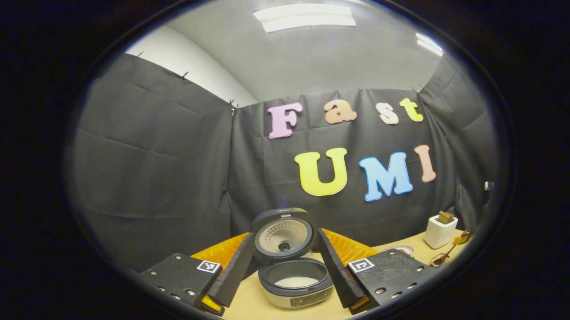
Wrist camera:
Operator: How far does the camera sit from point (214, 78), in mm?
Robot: Looks like 2001 mm.
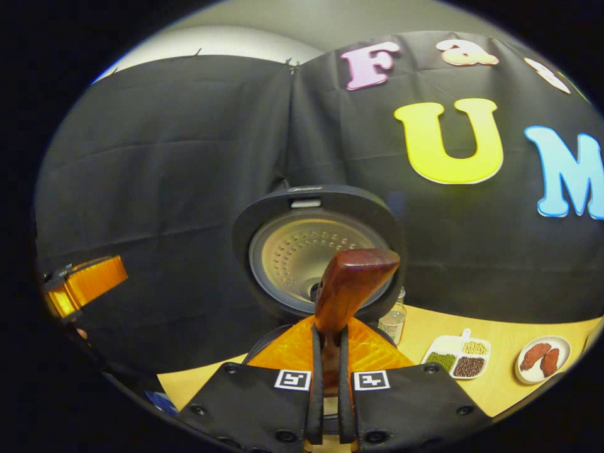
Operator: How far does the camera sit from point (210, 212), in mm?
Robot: Looks like 807 mm.
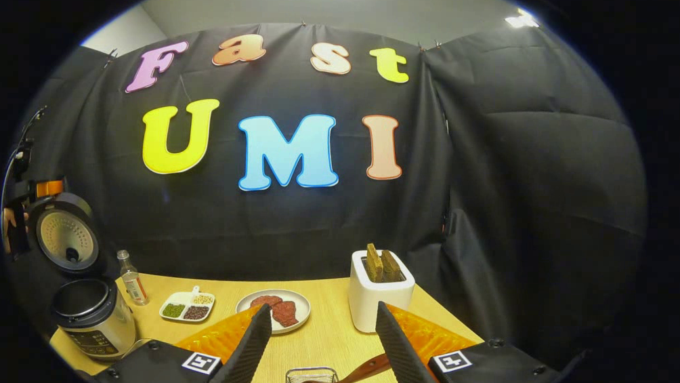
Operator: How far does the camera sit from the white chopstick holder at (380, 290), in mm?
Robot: Looks like 355 mm.
